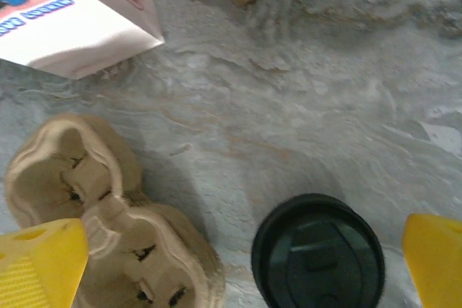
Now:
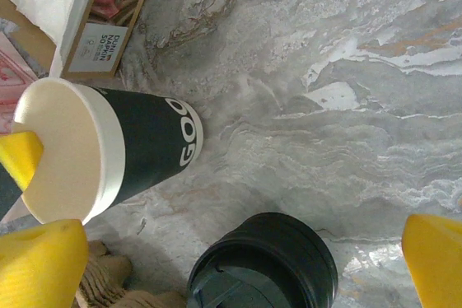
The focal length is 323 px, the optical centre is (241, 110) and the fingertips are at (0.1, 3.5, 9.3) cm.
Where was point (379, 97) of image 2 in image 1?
out of view
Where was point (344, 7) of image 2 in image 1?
out of view
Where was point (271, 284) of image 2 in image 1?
[368, 251]
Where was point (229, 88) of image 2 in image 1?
[356, 82]
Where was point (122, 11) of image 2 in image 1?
out of view
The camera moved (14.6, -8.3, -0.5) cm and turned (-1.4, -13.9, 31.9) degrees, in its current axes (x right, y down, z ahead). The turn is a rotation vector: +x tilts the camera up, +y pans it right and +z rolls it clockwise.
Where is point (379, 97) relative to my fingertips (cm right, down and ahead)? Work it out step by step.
Match in image 1: out of view, so can't triangulate
Estimated depth ≈ 20.8 cm
Right of the camera = (x − centre x) × depth ÷ focal length = (379 − 241) × 20.8 ÷ 323 = 8.9 cm
Down from the camera = (y − centre y) × depth ÷ focal length = (97 − 110) × 20.8 ÷ 323 = -0.8 cm
From the fingertips = (right, down, depth) − fingertips = (8.9, -0.8, 20.8) − (0.1, 3.5, 9.3) = (8.8, -4.3, 11.5) cm
Between the fingers? no
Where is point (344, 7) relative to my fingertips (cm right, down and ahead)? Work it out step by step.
Match in image 1: out of view, so can't triangulate
Estimated depth ≈ 21.2 cm
Right of the camera = (x − centre x) × depth ÷ focal length = (344 − 241) × 21.2 ÷ 323 = 6.8 cm
Down from the camera = (y − centre y) × depth ÷ focal length = (7 − 110) × 21.2 ÷ 323 = -6.8 cm
From the fingertips = (right, down, depth) − fingertips = (6.8, -6.8, 21.2) − (0.1, 3.5, 9.3) = (6.7, -10.3, 11.9) cm
Between the fingers? no
